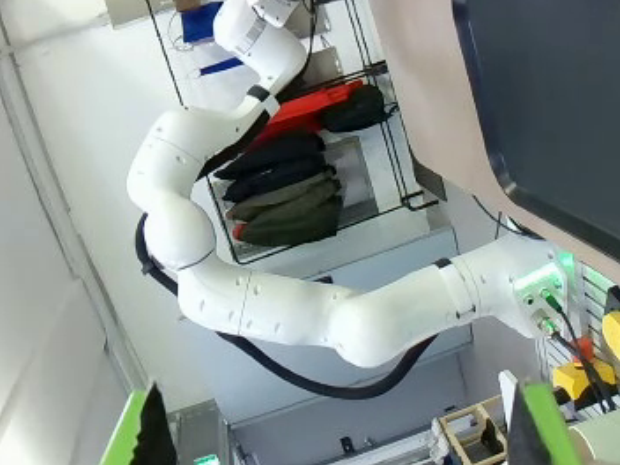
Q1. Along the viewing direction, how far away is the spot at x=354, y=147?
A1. 3.97 metres

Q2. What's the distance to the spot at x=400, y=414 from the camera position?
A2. 4.78 metres

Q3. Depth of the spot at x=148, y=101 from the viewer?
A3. 4.40 metres

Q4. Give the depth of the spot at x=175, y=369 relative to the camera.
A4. 4.96 metres

